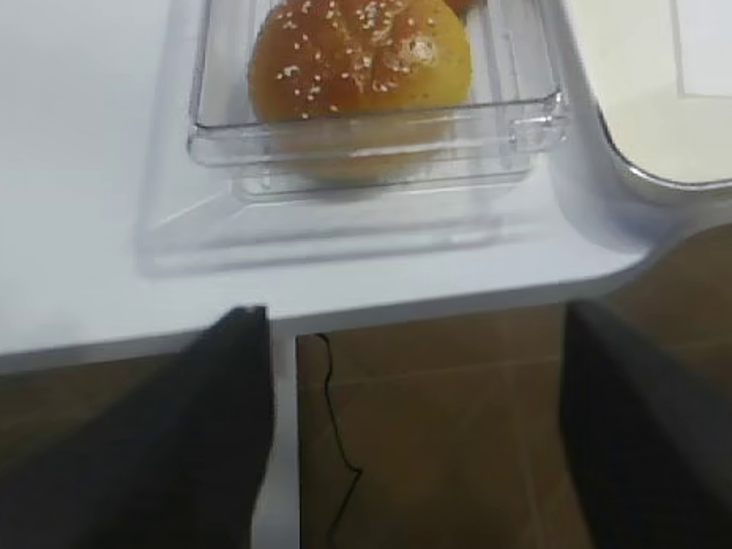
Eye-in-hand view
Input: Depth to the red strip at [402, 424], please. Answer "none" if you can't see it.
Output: none
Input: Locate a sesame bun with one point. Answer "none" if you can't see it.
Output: [362, 44]
